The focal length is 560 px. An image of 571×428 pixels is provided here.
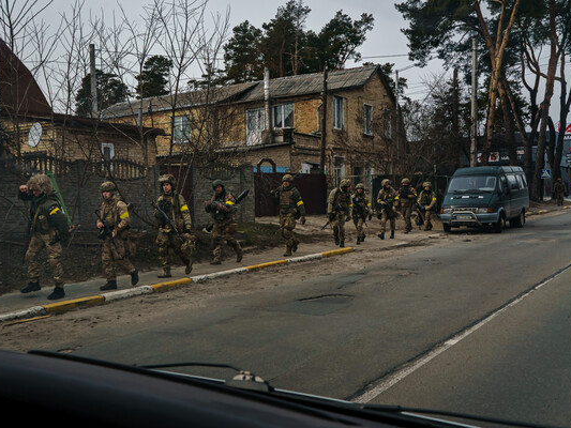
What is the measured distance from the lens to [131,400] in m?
1.41

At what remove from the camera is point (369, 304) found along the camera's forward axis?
25.7 ft

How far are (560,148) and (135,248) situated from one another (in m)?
41.2

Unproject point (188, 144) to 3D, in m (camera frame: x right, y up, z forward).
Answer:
(-2.60, 1.84, 14.96)

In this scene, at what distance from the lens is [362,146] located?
3008cm

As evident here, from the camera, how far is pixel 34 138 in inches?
497

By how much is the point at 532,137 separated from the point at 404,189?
27.6 m

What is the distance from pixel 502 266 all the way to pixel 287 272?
14.0ft

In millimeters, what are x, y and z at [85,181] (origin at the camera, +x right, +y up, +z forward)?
(-4702, 767, 13142)

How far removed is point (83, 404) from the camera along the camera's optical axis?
1417 mm

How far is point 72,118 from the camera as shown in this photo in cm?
1529

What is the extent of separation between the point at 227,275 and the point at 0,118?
19.3 feet

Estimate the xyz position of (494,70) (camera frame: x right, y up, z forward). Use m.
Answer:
(10.99, 7.58, 29.94)

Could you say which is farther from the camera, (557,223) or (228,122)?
(557,223)

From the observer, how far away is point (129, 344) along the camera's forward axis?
235 inches

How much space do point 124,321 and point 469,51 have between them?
33.7 m

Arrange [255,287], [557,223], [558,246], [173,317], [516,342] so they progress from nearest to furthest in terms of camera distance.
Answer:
[516,342] → [173,317] → [255,287] → [558,246] → [557,223]

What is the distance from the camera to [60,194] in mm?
12510

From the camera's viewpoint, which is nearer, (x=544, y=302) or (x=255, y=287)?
(x=544, y=302)

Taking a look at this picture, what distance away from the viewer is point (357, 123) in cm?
3360

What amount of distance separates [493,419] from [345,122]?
31552 millimetres

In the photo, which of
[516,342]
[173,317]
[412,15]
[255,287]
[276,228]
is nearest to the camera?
[516,342]

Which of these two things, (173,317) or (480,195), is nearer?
(173,317)
